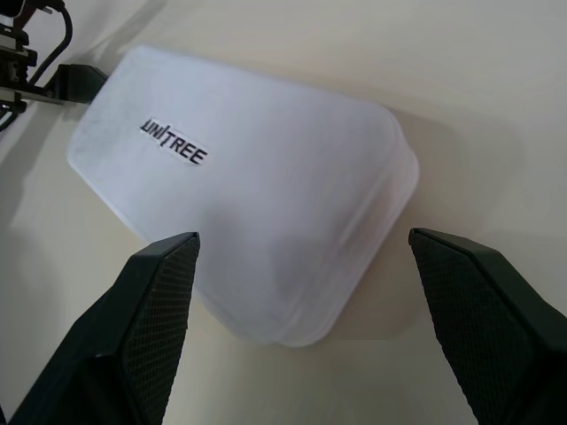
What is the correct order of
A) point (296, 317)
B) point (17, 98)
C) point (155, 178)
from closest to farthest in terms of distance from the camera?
point (296, 317), point (155, 178), point (17, 98)

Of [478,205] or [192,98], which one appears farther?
[192,98]

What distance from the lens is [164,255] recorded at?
7.7 cm

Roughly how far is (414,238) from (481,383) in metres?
0.04

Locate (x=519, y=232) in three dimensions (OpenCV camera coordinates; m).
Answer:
(0.073, 0.006, 0.104)

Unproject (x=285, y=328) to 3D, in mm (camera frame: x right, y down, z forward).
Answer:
(2, 34, 104)

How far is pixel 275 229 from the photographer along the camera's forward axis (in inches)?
4.27

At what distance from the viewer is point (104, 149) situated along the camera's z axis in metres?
0.18

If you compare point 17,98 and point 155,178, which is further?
point 17,98

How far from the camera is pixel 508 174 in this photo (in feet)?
0.36

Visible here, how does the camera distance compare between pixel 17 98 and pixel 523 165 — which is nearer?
pixel 523 165

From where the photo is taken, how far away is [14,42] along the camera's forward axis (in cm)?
24.7

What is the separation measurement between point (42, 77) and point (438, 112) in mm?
349

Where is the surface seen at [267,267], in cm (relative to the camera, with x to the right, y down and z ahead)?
(-0.3, 1.7, 10.6)

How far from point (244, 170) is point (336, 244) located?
0.04 m

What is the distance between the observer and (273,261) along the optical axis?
0.348 ft

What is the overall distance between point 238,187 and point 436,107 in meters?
0.08

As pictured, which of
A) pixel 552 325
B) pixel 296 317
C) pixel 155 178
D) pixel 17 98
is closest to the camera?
pixel 552 325

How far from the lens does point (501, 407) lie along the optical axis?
6.3 centimetres

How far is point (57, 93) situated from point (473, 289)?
31.3 centimetres

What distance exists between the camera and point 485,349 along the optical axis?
6.6cm

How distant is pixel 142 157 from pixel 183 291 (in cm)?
9.6

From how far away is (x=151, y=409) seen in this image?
0.07 metres
